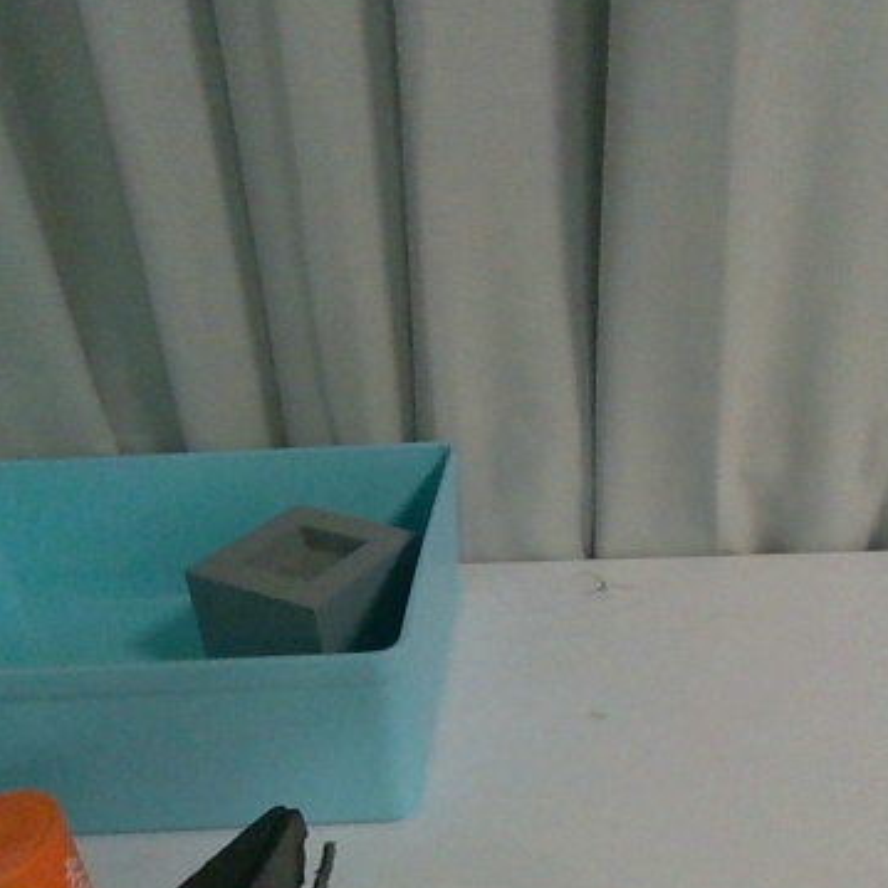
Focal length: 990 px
In the gripper frame, what is the left/right and up/down move toward the orange cylinder at 6,866 in cm? No need to be exact. Answer in JSON. Count left and up as positive. Answer: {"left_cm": 22, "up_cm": -19}
In 3D, how far are the fingertips from the square-recess cube at 303,587 in cm? No need to be exact. Answer in JSON. Answer: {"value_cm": 43}
Question for the scene: gripper goes 29 cm ahead in its facing direction — is the orange cylinder at 6,866 still beyond it? Answer in JSON. Answer: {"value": false}
